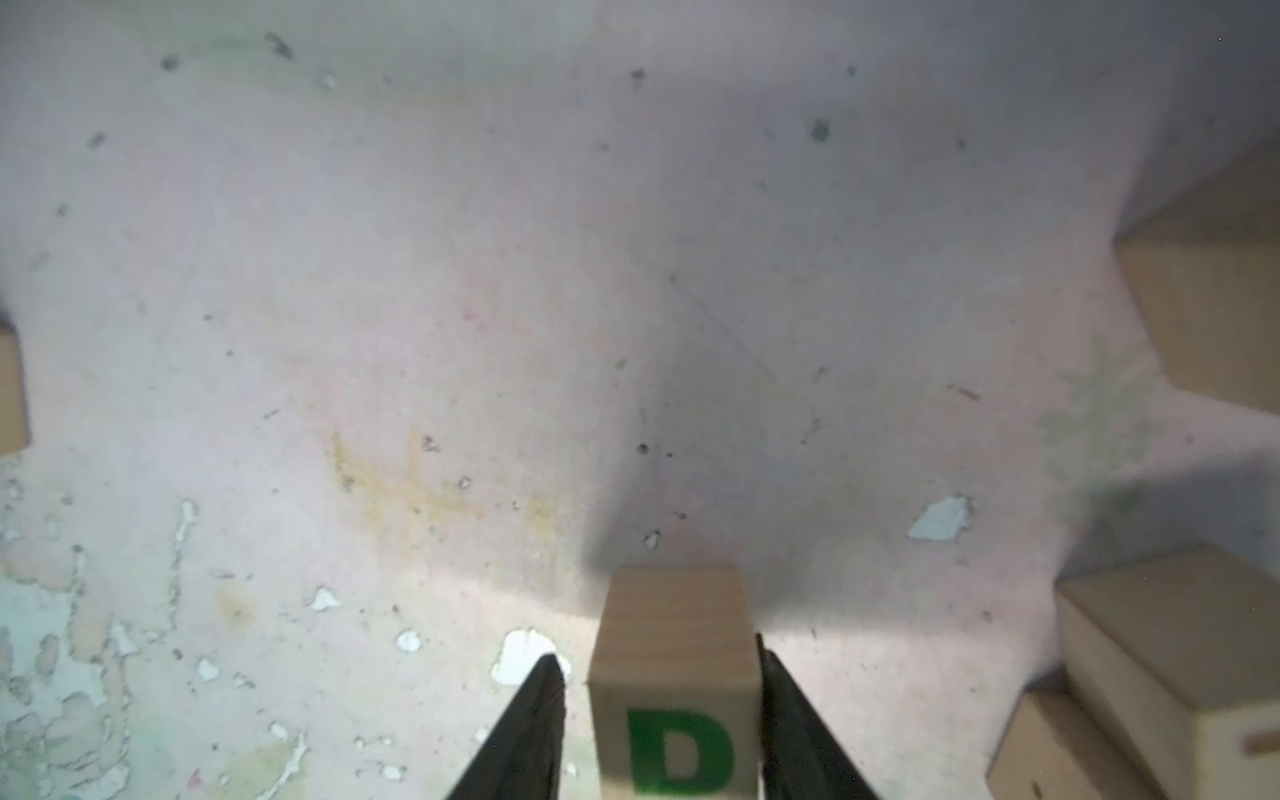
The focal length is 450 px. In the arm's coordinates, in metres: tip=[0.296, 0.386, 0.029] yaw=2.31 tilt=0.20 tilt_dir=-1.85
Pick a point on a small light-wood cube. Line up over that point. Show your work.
Small light-wood cube: at (673, 679)
Going straight down, the gripper lands at: (647, 668)
Offset right in the picture ≈ 0.006 m
Offset up in the picture ≈ 0.014 m, ignoring height (the point only appears below the landing spot because of the viewpoint)
Picture right, in the arm's axes = (cos(yaw), sin(yaw)) = (cos(2.31), sin(2.31)) = (-0.674, 0.739)
Picture up, in the arm's axes = (-sin(yaw), cos(yaw)) = (-0.739, -0.674)
Move = offset right · picture right + offset up · picture up = 0.006 · (-0.674, 0.739) + 0.014 · (-0.739, -0.674) = (-0.014, -0.005) m
New position = tip + move = (0.296, 0.386) + (-0.014, -0.005) = (0.282, 0.381) m
Distance to move = √((-0.014)² + (-0.005)²) = 0.015 m
Already lined up (within 0.02 m)? 0.015 < 0.02, so yes
